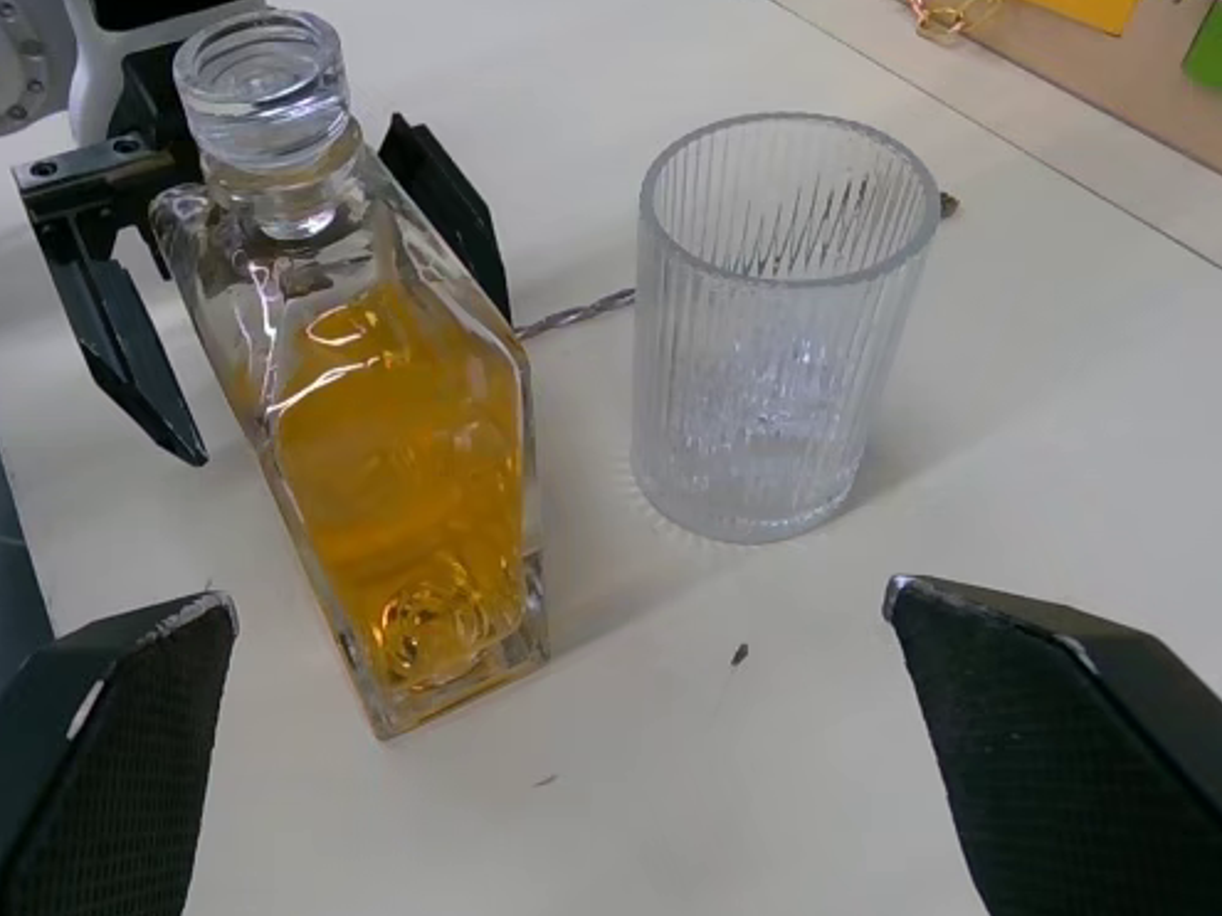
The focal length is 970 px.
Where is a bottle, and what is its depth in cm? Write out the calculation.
Location: (376, 381)
Opposite edges: (235, 411), (487, 298)
Apparent size = √((487 − 235)² + (411 − 298)²) = 276 px
Real size ≈ 5.2 cm
Depth = focal length × real size / apparent size = 970 × 5.2 / 276 = 18.3 cm
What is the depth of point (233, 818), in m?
0.239
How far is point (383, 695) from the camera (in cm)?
23.6
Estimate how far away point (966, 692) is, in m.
0.090
